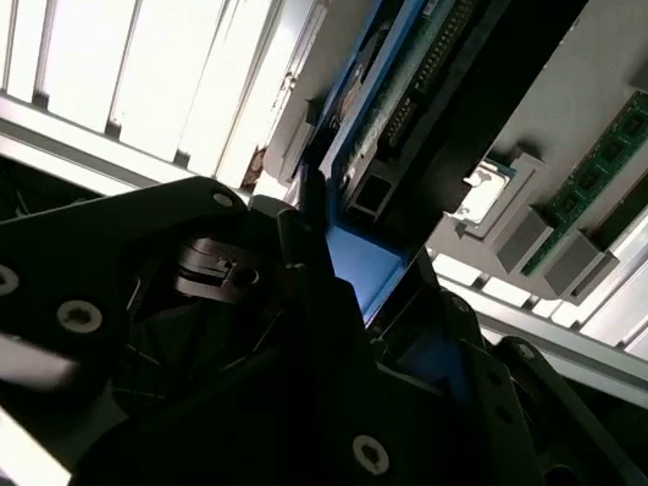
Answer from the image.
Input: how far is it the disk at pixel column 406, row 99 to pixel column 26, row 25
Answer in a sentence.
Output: It comes to 9.0 inches.
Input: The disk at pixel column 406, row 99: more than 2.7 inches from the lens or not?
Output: yes
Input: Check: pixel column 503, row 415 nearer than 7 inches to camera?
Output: yes
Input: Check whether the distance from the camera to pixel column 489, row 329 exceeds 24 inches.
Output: no
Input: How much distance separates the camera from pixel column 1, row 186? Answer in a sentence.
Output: It's roughly 46.1 inches from the lens.
